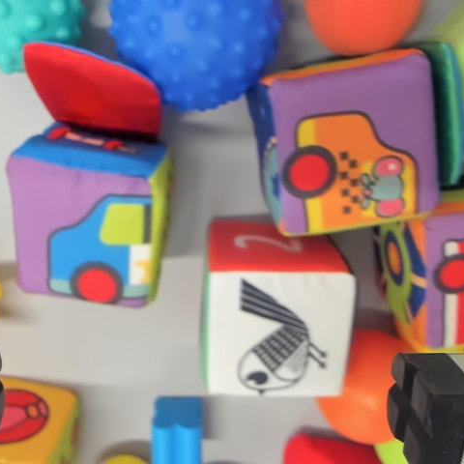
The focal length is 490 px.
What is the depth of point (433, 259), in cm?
25.2
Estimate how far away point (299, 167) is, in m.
0.234
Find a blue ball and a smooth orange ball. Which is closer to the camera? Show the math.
Blue ball: pixel (205, 50), depth ≈ 22.0 cm
Smooth orange ball: pixel (355, 413), depth ≈ 30.2 cm
Compare the depths: 22.0 < 30.2
Answer: blue ball
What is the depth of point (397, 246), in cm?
28.1
